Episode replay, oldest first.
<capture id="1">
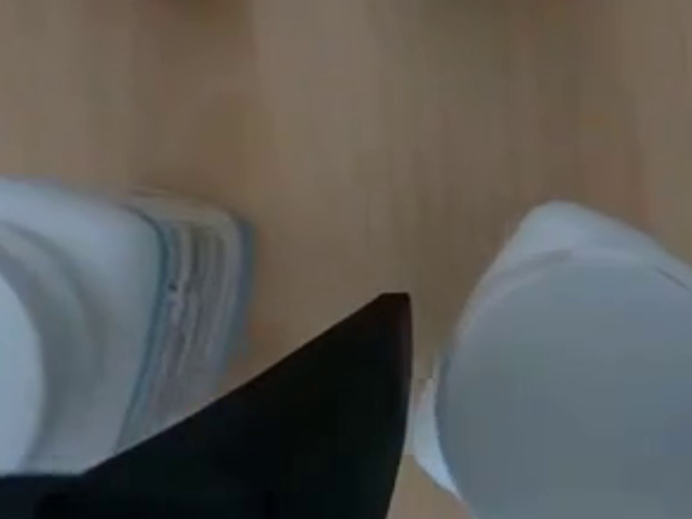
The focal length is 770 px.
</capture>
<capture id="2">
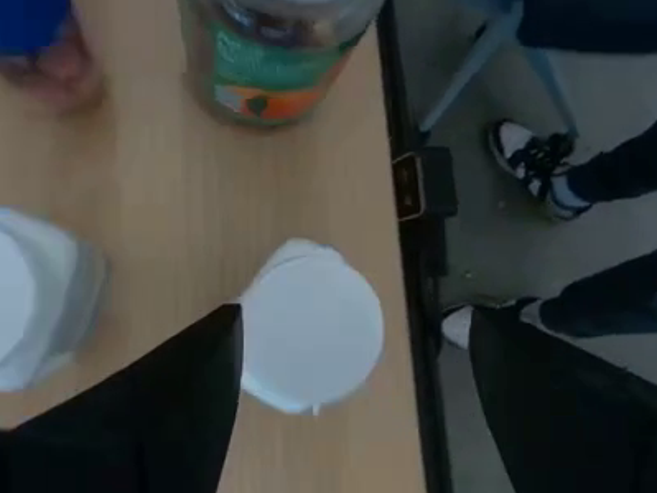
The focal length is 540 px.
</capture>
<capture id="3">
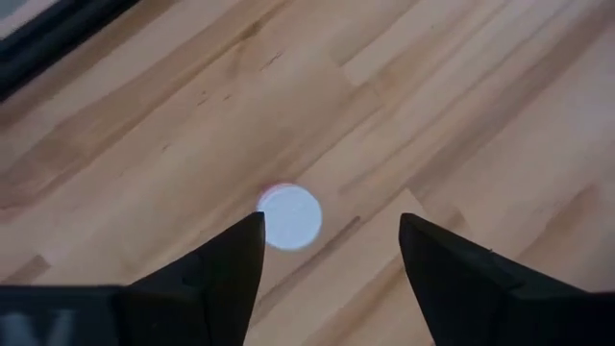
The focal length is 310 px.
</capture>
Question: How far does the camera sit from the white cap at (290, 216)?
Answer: 7.3 inches

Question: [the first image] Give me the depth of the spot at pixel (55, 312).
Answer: 4.2 inches

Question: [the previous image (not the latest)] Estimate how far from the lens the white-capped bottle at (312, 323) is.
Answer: 5.6 inches

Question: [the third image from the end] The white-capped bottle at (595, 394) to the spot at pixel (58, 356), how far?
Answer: 2.6 inches

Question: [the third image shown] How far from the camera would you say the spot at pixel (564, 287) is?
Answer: 2.4 inches

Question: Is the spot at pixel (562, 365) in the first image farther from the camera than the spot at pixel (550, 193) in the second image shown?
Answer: no

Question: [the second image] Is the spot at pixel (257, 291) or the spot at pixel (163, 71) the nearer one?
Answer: the spot at pixel (257, 291)

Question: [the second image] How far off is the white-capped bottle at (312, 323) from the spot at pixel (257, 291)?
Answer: 0.7 inches

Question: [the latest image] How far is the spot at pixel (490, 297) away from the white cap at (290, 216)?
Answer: 5.1 inches

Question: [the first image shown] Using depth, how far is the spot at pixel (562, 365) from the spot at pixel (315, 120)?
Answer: 4.2 inches

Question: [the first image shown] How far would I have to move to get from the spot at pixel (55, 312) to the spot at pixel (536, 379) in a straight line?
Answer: 2.4 inches

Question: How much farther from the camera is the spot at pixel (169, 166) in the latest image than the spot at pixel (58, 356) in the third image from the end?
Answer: 5.5 inches

